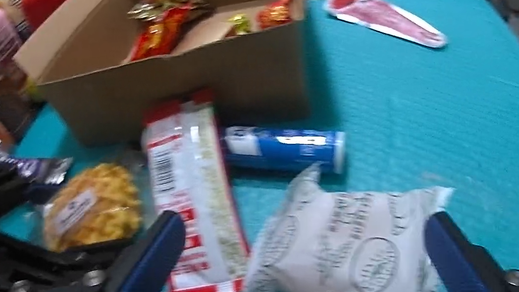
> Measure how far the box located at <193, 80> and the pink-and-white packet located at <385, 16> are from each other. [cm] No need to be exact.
approx. 23 centimeters
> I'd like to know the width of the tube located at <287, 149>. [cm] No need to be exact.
approx. 3 centimeters
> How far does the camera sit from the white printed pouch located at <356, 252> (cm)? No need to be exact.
approx. 13 centimeters
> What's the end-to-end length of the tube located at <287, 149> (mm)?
approx. 79 millimeters
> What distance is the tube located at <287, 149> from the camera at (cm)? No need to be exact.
approx. 19 centimeters
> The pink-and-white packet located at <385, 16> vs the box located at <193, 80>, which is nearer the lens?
the box
